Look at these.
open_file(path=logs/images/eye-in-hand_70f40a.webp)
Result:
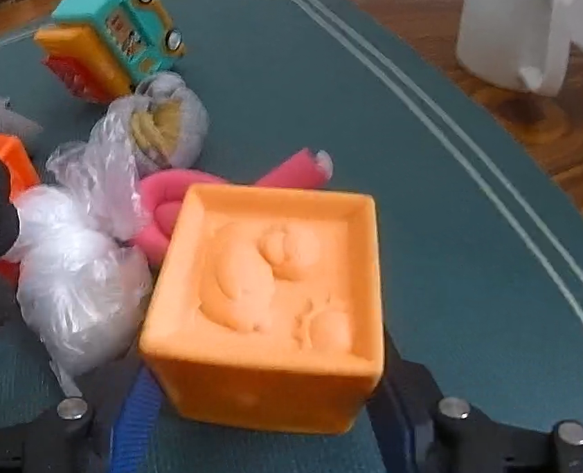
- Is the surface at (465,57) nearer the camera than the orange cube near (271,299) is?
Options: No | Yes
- No
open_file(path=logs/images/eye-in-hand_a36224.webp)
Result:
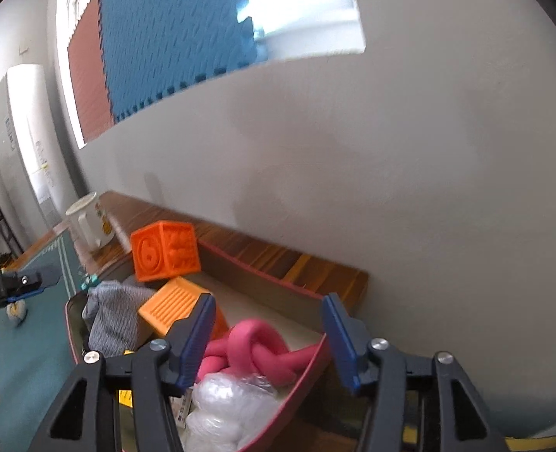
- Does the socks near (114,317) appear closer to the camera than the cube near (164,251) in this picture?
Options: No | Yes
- Yes
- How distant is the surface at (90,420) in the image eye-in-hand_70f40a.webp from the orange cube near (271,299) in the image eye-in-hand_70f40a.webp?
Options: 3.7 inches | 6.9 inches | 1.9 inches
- 1.9 inches
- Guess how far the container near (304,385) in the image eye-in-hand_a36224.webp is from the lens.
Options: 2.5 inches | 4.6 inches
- 4.6 inches
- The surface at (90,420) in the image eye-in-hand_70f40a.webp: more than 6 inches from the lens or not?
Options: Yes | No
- No
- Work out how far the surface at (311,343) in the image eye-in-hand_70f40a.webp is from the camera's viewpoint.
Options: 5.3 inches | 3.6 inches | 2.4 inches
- 3.6 inches
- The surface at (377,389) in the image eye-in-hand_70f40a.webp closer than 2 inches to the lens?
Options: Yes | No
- No
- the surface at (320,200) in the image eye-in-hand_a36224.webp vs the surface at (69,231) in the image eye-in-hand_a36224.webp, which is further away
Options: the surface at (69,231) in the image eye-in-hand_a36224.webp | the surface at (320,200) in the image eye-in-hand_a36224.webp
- the surface at (69,231) in the image eye-in-hand_a36224.webp
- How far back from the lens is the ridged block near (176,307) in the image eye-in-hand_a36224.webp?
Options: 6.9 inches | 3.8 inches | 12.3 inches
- 6.9 inches
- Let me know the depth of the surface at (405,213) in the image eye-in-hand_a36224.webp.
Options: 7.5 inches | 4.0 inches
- 7.5 inches
